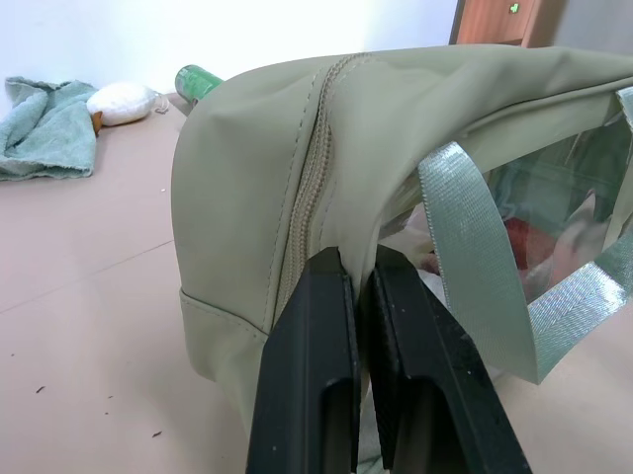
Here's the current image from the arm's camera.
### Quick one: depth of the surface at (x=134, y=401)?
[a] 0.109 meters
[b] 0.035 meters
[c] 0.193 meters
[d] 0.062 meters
[c]

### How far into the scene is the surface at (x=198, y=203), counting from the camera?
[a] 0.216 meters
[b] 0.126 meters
[b]

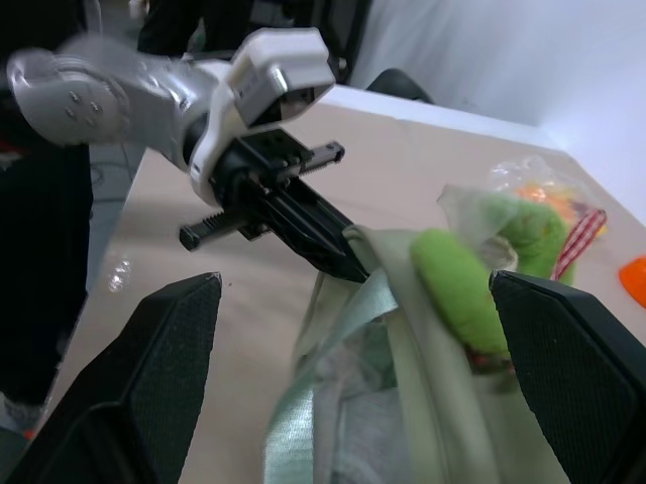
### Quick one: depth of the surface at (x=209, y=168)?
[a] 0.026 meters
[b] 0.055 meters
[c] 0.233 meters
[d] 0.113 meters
[c]

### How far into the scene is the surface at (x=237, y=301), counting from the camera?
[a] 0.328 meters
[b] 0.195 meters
[a]

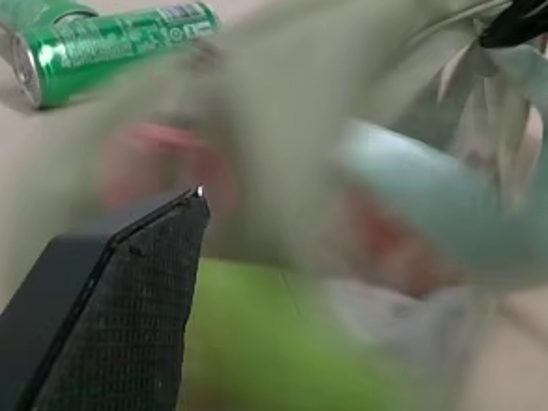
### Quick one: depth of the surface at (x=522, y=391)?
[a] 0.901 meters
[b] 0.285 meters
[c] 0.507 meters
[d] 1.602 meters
[b]

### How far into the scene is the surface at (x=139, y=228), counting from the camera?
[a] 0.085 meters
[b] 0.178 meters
[a]

